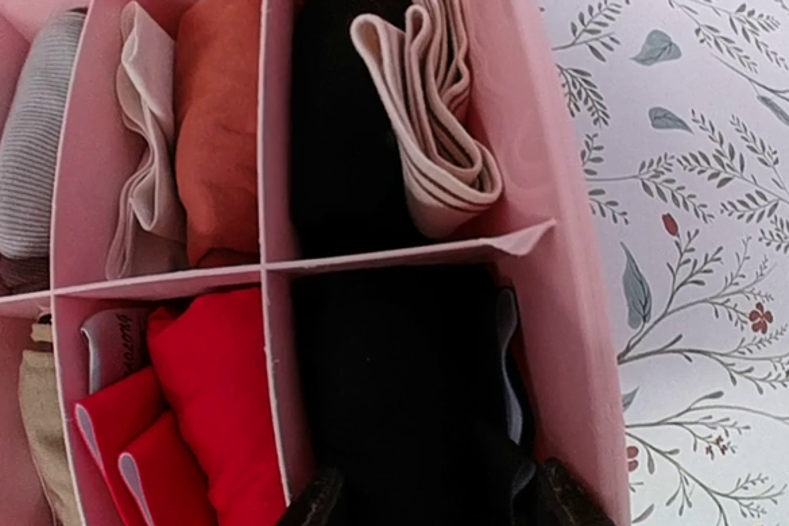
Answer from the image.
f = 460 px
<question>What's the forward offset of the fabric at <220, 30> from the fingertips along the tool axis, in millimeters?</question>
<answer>~80 millimeters</answer>
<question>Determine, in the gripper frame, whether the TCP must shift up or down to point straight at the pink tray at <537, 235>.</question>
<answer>up</answer>
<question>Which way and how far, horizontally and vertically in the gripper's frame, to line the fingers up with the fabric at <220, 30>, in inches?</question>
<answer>left by 2.7 inches and up by 3.8 inches</answer>
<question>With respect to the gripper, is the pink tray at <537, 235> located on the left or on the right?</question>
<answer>right</answer>
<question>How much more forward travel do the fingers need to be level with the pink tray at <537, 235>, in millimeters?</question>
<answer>~16 millimeters</answer>
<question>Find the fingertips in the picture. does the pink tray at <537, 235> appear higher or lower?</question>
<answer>higher</answer>
